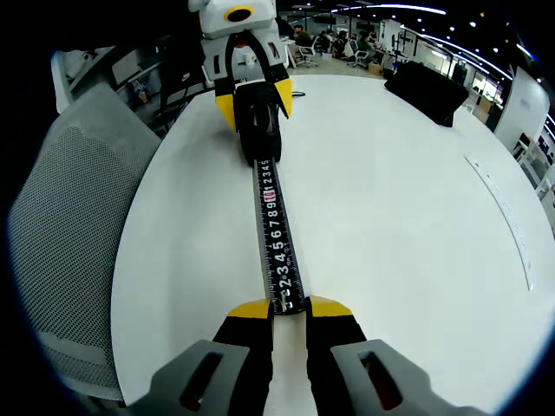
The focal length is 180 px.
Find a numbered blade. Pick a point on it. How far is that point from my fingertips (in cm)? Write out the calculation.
Where the fingertips would meet: pixel (289, 296), depth ≈ 12.5 cm
Numbered blade: pixel (286, 290), depth ≈ 12.0 cm
Ahead = object depth − fingertip depth = 12.0 − 12.5 = -0.5 cm
Right of the fingertips ≈ -0.3 cm
Down from the fingertips ≈ -0.8 cm
Straight-line distance = √(ahead² + right² + down²) = √((-0.5)² + (-0.3)² + (-0.8)²) = 1.0 cm
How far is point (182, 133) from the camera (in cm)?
28.8
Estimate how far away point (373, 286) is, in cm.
12.4
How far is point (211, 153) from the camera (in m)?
0.235
